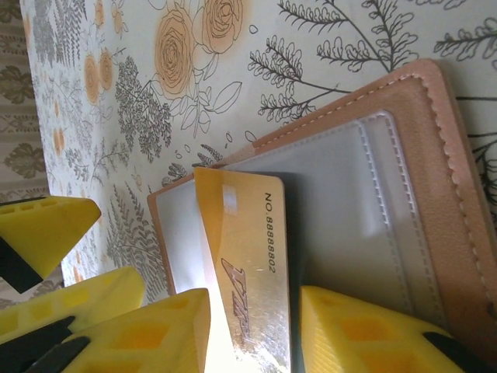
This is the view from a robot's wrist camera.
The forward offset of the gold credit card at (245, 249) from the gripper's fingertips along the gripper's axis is 15 mm.
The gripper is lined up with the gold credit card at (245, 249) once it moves 3 mm left and 9 mm up.
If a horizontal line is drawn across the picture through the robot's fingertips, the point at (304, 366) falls below it.
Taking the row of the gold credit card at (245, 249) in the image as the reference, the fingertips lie below it.
